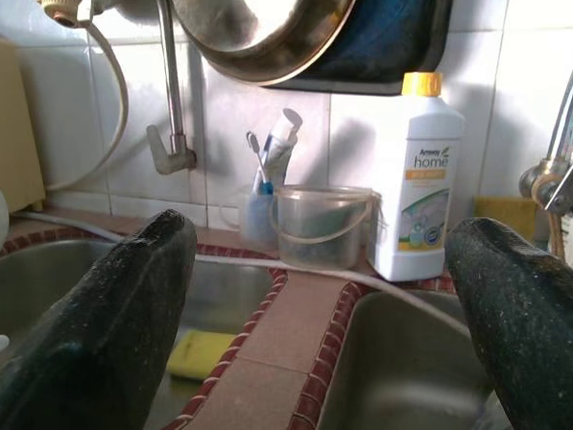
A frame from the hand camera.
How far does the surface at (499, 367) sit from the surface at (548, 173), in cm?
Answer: 41.8 centimeters
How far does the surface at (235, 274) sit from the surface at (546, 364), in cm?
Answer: 45.6 centimeters
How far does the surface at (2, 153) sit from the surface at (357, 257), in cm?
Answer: 54.8 centimeters
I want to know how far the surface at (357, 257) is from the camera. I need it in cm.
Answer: Maybe 45.4 centimeters.
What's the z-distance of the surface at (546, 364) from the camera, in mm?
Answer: Roughly 63 millimeters.
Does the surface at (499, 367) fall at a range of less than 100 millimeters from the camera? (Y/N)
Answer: Y
